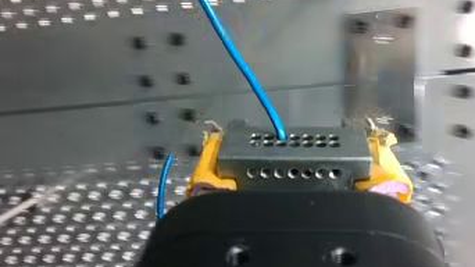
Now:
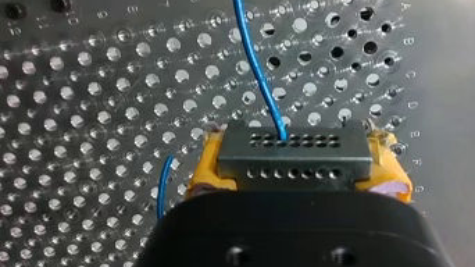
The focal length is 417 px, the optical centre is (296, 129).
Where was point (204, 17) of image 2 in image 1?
hidden
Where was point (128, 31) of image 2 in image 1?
hidden
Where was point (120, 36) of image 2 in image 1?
hidden
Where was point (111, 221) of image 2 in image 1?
out of view
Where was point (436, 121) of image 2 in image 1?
out of view
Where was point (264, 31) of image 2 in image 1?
hidden
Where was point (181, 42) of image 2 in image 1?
hidden
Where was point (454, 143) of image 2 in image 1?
out of view
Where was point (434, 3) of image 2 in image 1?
out of view
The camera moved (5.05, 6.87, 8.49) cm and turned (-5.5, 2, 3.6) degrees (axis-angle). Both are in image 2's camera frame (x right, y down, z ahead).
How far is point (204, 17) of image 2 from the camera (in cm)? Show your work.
Same point in image 1: hidden, so can't triangulate
Depth by eye ≈ 26.1 cm
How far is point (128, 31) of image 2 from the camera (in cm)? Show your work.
Same point in image 1: hidden, so can't triangulate
Depth by eye ≈ 26.6 cm
